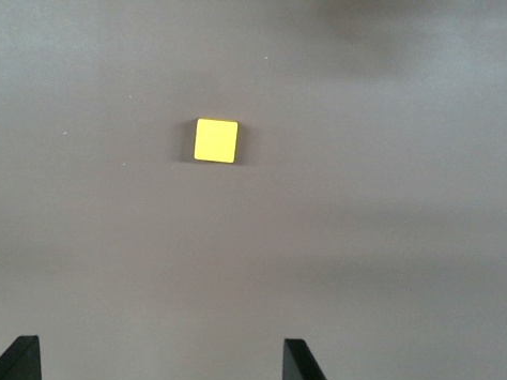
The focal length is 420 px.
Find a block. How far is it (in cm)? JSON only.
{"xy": [215, 135], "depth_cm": 51.4}
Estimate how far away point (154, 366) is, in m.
0.643
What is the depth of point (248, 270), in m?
0.599
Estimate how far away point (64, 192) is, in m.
0.583
